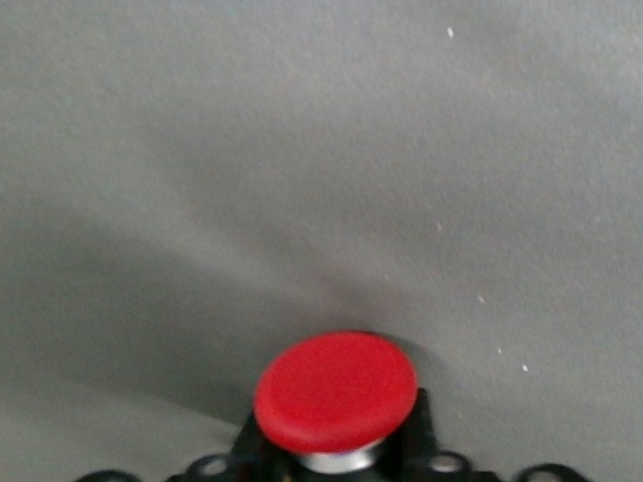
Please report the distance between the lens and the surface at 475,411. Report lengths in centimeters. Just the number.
16.4

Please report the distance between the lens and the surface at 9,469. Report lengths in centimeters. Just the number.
19.0

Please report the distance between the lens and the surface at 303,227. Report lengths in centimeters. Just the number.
14.7

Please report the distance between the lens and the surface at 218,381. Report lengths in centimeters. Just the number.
16.8

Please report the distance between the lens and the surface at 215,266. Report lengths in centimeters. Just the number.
15.4

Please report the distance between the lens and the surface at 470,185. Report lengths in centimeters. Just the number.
13.7

